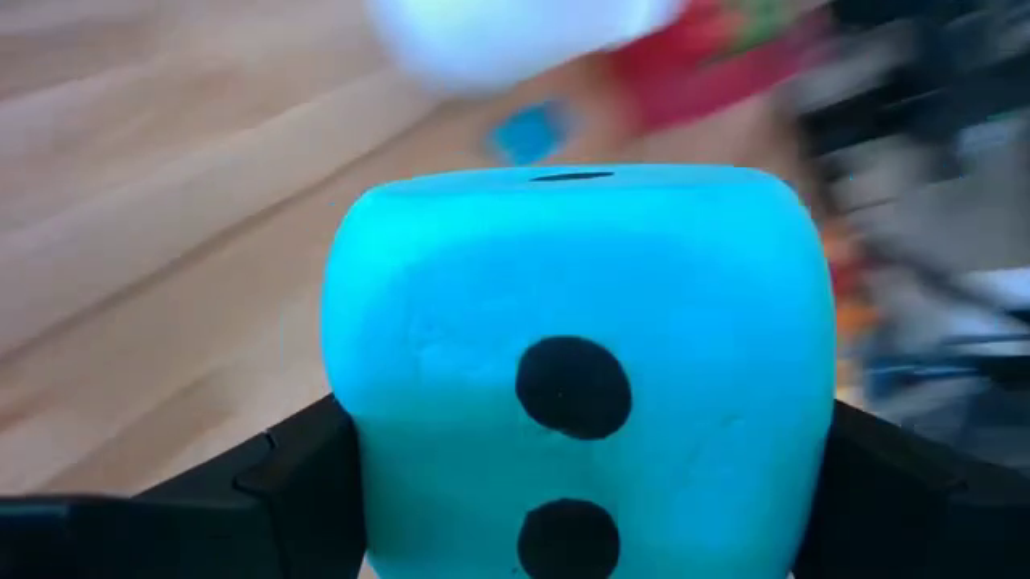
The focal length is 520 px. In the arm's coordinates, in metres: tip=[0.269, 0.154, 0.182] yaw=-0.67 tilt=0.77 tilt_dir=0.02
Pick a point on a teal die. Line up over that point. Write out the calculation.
Teal die: at (575, 378)
Going straight down, the gripper lands at: (567, 385)
Gap right in the picture ≈ -0.026 m
Gap up in the picture ≈ 0.004 m
Picture right, in the arm's axes = (cos(yaw), sin(yaw)) = (cos(-0.67), sin(-0.67)) = (0.784, -0.621)
Picture up, in the arm's axes = (-sin(yaw), cos(yaw)) = (0.621, 0.784)
Move = gap right × picture right + gap up × picture up = -0.026 × (0.784, -0.621) + 0.004 × (0.621, 0.784) = (-0.018, 0.019) m
Goal = tip + move = (0.269, 0.154) + (-0.018, 0.019) = (0.251, 0.173) m
Length of the move = √((-0.018)² + 0.019²) = 0.026 m
Lined up before moving (within 0.02 m)? 0.026 ≥ 0.02, so no
